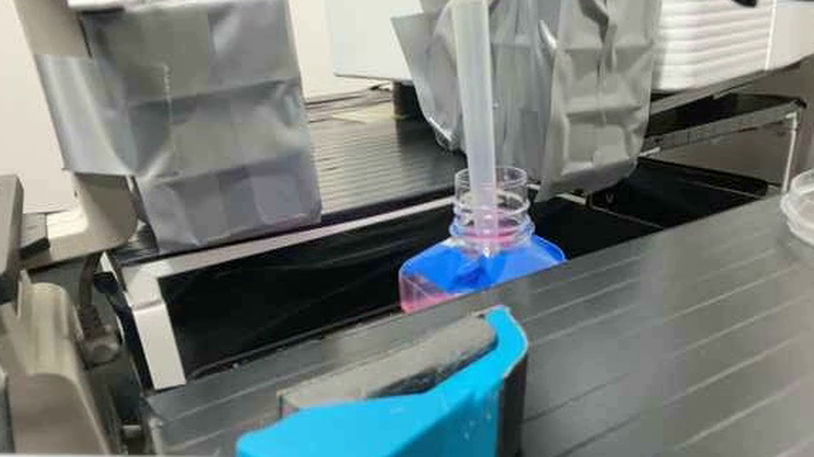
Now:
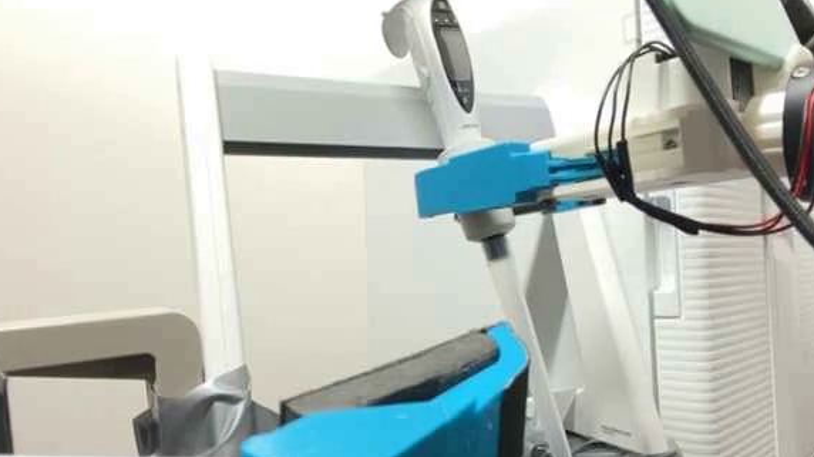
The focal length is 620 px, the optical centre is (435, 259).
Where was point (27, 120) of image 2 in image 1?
out of view
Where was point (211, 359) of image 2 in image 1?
out of view
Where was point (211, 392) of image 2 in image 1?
out of view
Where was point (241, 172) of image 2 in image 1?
out of view
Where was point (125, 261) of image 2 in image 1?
out of view
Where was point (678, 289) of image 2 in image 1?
out of view
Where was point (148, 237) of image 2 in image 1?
out of view
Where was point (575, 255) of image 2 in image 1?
out of view
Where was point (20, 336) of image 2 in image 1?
out of view
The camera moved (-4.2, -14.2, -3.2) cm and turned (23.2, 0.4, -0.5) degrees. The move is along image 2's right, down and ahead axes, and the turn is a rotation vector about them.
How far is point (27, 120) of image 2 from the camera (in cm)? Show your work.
In image 1: out of view, so can't triangulate
Estimated depth ≈ 83.3 cm
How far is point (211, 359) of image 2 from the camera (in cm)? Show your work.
In image 1: out of view, so can't triangulate
Estimated depth ≈ 32.6 cm
